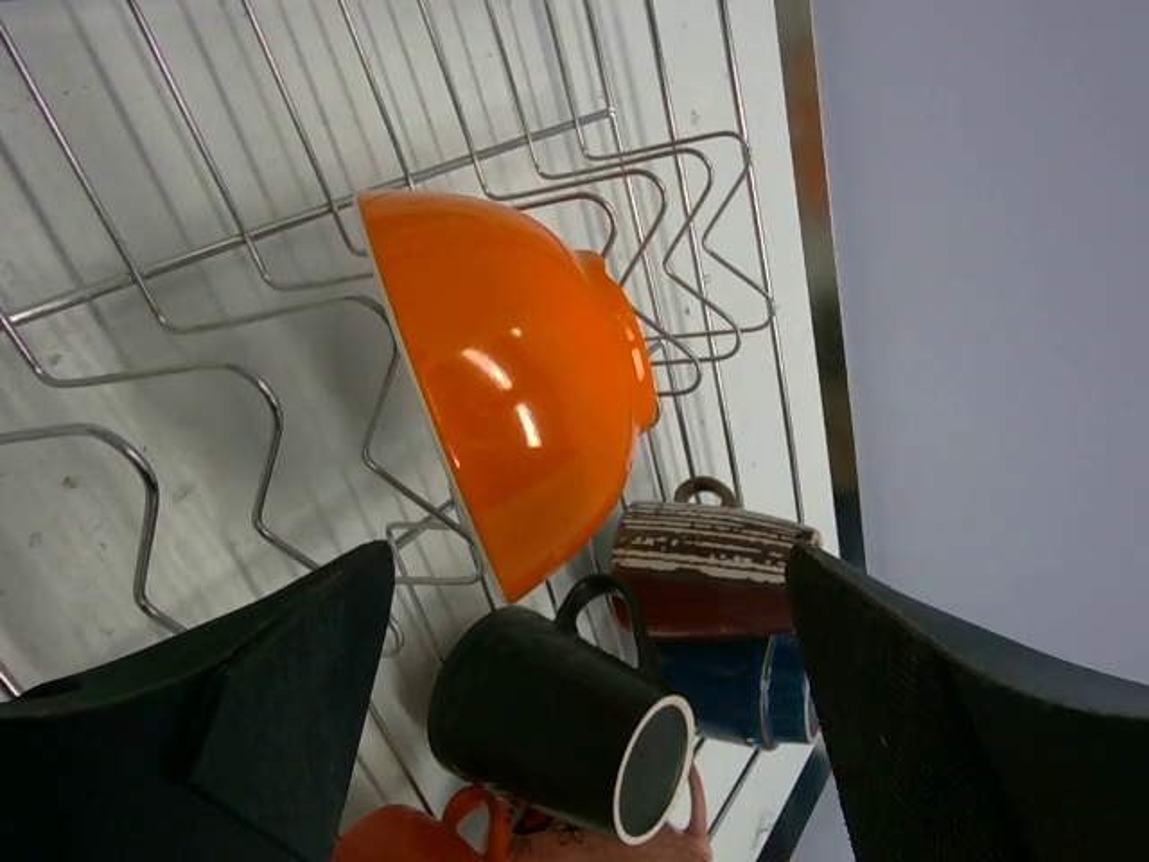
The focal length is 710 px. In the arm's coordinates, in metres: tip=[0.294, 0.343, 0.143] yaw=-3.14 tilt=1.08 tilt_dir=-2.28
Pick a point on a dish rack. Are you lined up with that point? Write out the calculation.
Dish rack: at (212, 430)
Spot straight below the gripper: (511, 511)
Gap right in the image ≈ -0.020 m
Gap up in the image ≈ 0.012 m
Image right, in the arm's axes = (cos(yaw), sin(yaw)) = (cos(-3.14), sin(-3.14)) = (-1.000, -0.002)
Image up, in the arm's axes = (-sin(yaw), cos(yaw)) = (0.002, -1.000)
Move = gap right × image right + gap up × image up = -0.020 × (-1.000, -0.002) + 0.012 × (0.002, -1.000) = (0.020, -0.012) m
Goal = tip + move = (0.294, 0.343) + (0.020, -0.012) = (0.314, 0.331) m
Distance to move = √(0.020² + (-0.012)²) = 0.023 m
Lined up (within 0.02 m)? 0.023 ≥ 0.02, so no
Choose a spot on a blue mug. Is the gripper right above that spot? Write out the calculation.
Blue mug: at (744, 686)
Spot straight below the gripper: (511, 511)
Gap right in the image ≈ 0.176 m
Gap up in the image ≈ -0.122 m
Image right, in the arm's axes = (cos(yaw), sin(yaw)) = (cos(-3.14), sin(-3.14)) = (-1.000, -0.002)
Image up, in the arm's axes = (-sin(yaw), cos(yaw)) = (0.002, -1.000)
Move = gap right × image right + gap up × image up = 0.176 × (-1.000, -0.002) + (-0.122) × (0.002, -1.000) = (-0.176, 0.122) m
Goal = tip + move = (0.294, 0.343) + (-0.176, 0.122) = (0.118, 0.465) m
Distance to move = √((-0.176)² + 0.122²) = 0.214 m
Lined up (within 0.02 m)? 0.214 ≥ 0.02, so no
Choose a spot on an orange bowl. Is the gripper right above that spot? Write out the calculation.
Orange bowl: at (516, 331)
Spot straight below the gripper: (511, 511)
Gap right in the image ≈ 0.004 m
Gap up in the image ≈ 0.041 m
Image right, in the arm's axes = (cos(yaw), sin(yaw)) = (cos(-3.14), sin(-3.14)) = (-1.000, -0.002)
Image up, in the arm's axes = (-sin(yaw), cos(yaw)) = (0.002, -1.000)
Move = gap right × image right + gap up × image up = 0.004 × (-1.000, -0.002) + 0.041 × (0.002, -1.000) = (-0.004, -0.041) m
Goal = tip + move = (0.294, 0.343) + (-0.004, -0.041) = (0.290, 0.302) m
Distance to move = √((-0.004)² + (-0.041)²) = 0.041 m
Lined up (within 0.02 m)? 0.041 ≥ 0.02, so no
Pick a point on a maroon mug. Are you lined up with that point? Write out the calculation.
Maroon mug: at (704, 566)
Spot straight below the gripper: (511, 511)
Gap right in the image ≈ 0.149 m
Gap up in the image ≈ -0.058 m
Image right, in the arm's axes = (cos(yaw), sin(yaw)) = (cos(-3.14), sin(-3.14)) = (-1.000, -0.002)
Image up, in the arm's axes = (-sin(yaw), cos(yaw)) = (0.002, -1.000)
Move = gap right × image right + gap up × image up = 0.149 × (-1.000, -0.002) + (-0.058) × (0.002, -1.000) = (-0.149, 0.058) m
Goal = tip + move = (0.294, 0.343) + (-0.149, 0.058) = (0.145, 0.401) m
Distance to move = √((-0.149)² + 0.058²) = 0.160 m
Lined up (within 0.02 m)? 0.160 ≥ 0.02, so no
